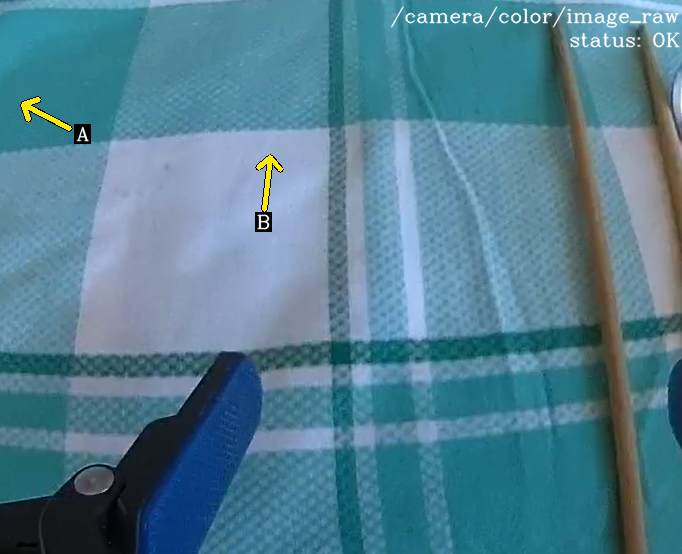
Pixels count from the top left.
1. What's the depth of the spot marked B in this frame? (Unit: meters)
About 0.184m from the camera.
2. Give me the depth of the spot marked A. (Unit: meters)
Around 0.194m.
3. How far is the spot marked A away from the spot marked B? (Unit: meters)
roughly 0.106m
